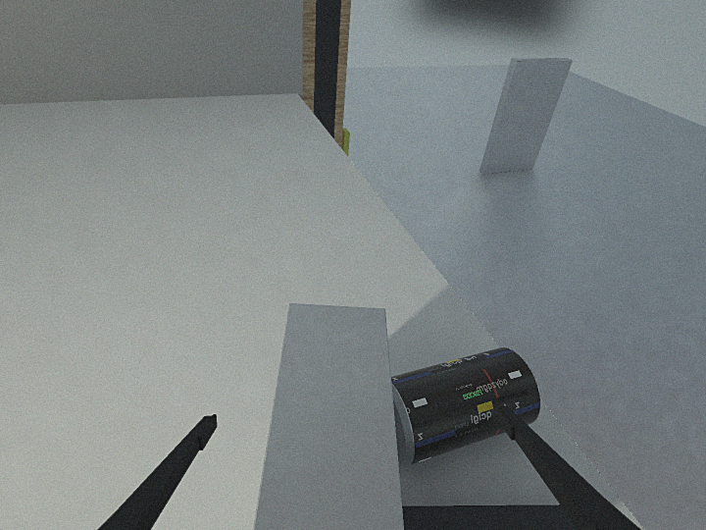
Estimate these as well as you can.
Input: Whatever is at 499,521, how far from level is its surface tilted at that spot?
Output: 0°
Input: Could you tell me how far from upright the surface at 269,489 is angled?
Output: 90°
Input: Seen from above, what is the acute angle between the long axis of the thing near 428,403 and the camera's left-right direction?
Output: 20°
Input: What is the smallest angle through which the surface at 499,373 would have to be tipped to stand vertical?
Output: 83°
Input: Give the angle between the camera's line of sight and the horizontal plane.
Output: 39°
